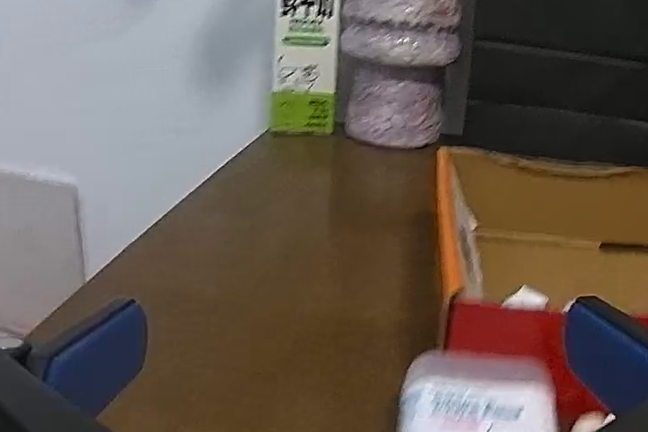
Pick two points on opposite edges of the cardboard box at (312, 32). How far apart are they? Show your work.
Real span ≈ 7.4 cm
Opposite edges: (274, 31), (338, 33)
Apparent span = √((338 − 274)² + (33 − 31)²) = 64 px
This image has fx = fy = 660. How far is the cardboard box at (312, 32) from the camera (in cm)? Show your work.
Distance from the camera = focal length × real span / apparent span = 660 × 7.4 / 64 = 76.3 cm
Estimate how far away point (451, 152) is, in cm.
50.1
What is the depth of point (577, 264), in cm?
48.1
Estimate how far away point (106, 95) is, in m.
0.95
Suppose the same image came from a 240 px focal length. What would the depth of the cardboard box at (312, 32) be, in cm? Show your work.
Distance from the camera = focal length × real span / apparent span = 240 × 7.4 / 64 = 27.8 cm
